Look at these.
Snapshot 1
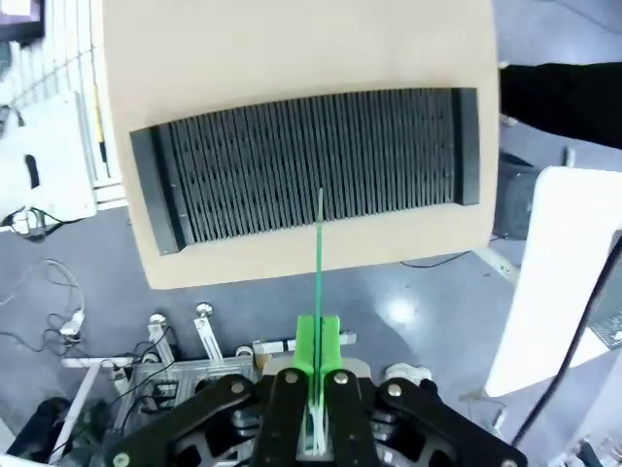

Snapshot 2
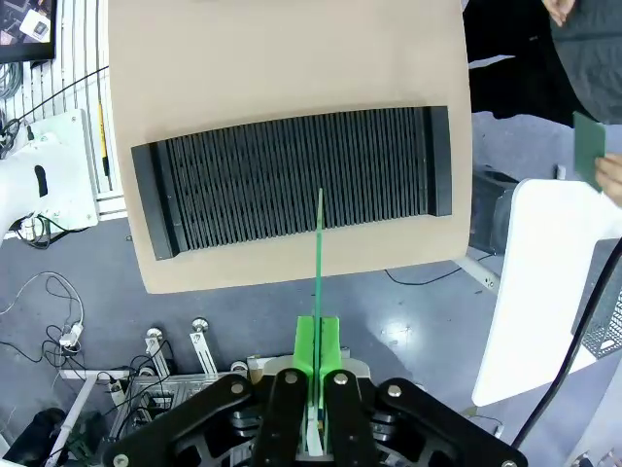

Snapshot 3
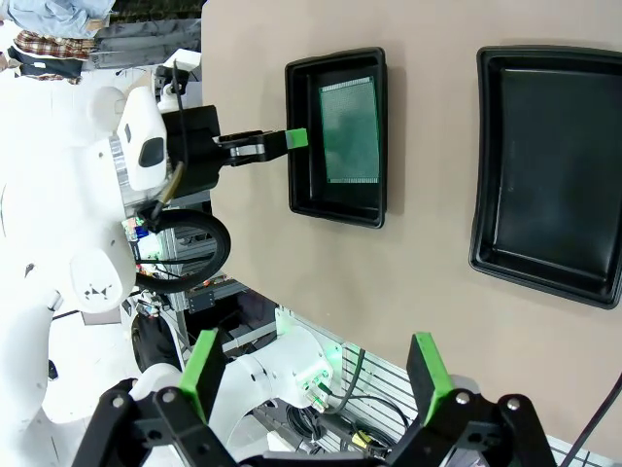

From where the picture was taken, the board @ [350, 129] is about 39.1 centimetres away.
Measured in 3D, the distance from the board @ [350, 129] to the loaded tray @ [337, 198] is 8.9 centimetres.
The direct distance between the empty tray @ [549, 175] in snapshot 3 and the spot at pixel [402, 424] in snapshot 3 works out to 57.7 centimetres.
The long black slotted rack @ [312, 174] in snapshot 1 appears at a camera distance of 47.6 centimetres.
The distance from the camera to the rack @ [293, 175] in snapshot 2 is 52.0 centimetres.
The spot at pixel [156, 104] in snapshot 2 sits 47.7 centimetres from the camera.
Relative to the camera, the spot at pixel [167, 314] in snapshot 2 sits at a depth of 153.0 centimetres.
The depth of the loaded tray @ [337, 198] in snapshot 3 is 43.3 centimetres.
